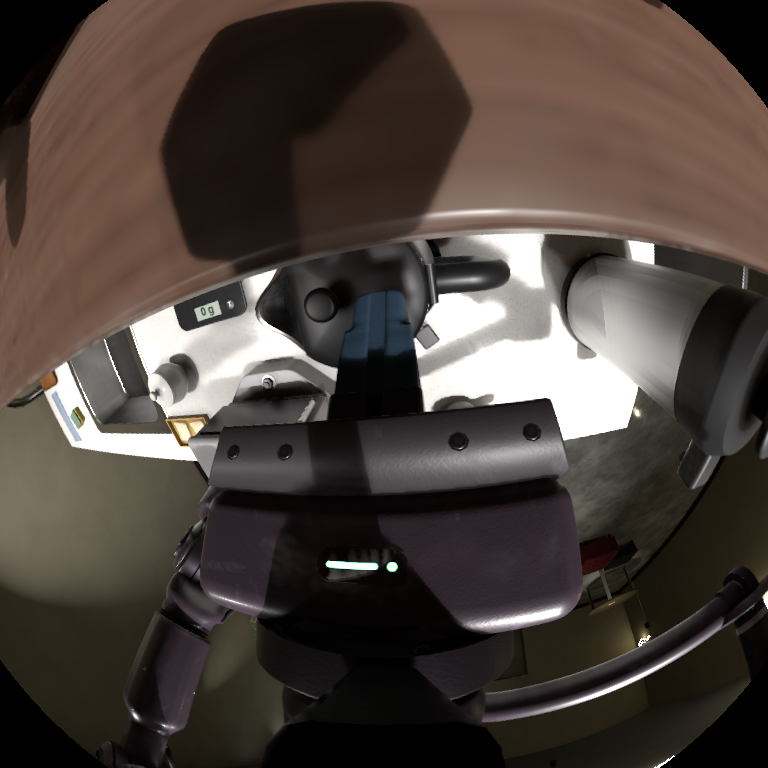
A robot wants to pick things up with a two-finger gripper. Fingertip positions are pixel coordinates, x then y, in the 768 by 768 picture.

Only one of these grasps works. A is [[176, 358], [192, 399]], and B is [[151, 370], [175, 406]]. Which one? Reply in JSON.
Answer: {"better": "B", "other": "misses"}

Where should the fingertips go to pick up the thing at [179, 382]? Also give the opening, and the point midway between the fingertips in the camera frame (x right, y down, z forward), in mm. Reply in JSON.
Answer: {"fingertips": [[152, 370], [175, 407]], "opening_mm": 90, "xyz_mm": [-441, 10, 451]}

